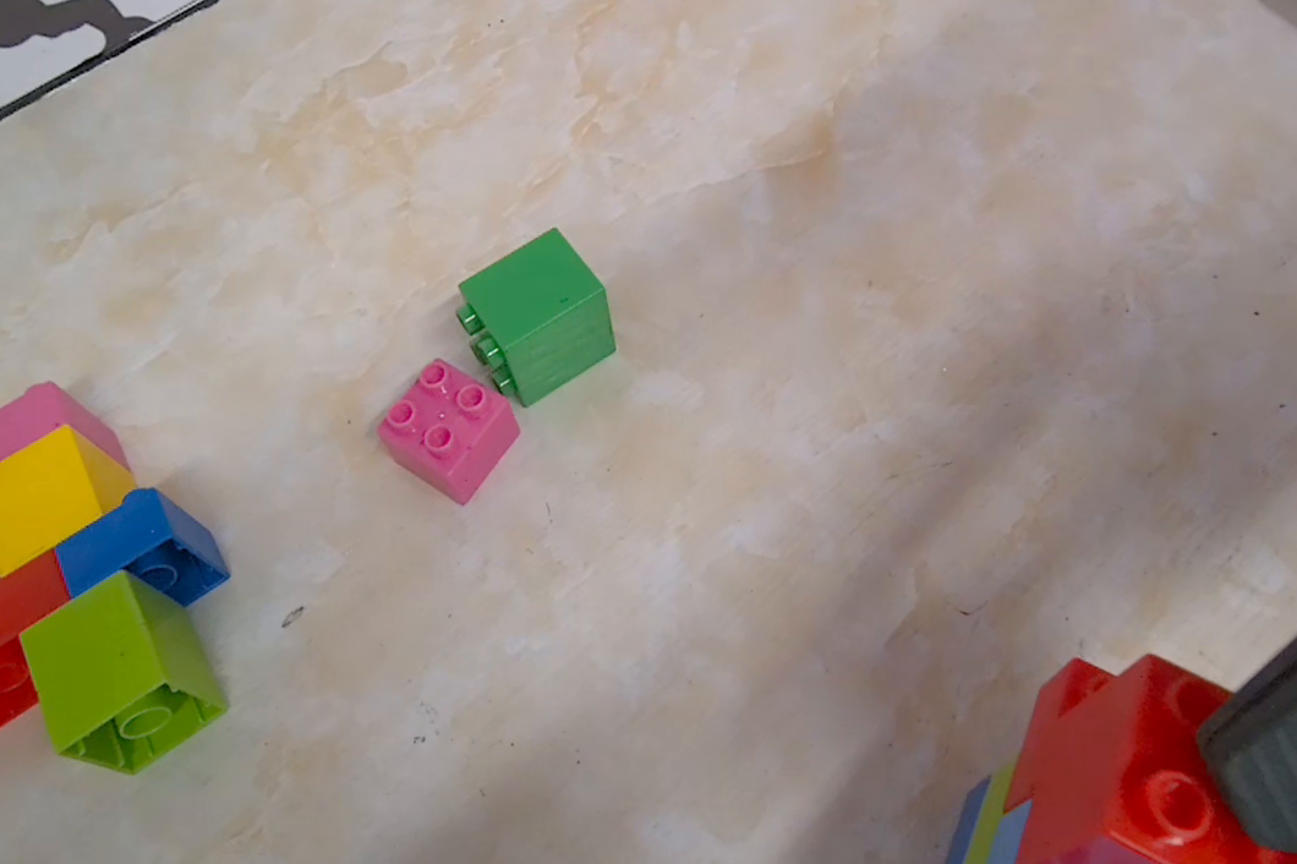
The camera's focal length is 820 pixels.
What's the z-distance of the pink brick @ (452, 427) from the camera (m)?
About 0.262 meters.

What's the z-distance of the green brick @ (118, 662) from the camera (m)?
About 0.223 meters.

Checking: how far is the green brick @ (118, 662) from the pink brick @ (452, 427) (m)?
Close to 0.111 meters.

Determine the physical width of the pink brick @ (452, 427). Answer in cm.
Around 3.6 centimeters across.

